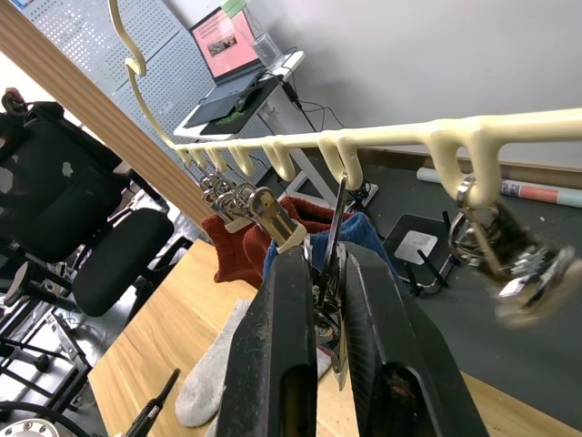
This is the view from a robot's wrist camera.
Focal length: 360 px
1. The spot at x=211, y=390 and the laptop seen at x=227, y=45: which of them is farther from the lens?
laptop seen at x=227, y=45
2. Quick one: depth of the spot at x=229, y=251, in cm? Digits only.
27.7
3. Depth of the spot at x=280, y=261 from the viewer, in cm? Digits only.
8.4
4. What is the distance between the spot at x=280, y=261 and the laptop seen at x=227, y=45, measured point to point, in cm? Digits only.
142.2
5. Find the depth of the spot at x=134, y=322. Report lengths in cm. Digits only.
65.4
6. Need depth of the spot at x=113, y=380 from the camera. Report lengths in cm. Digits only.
57.7
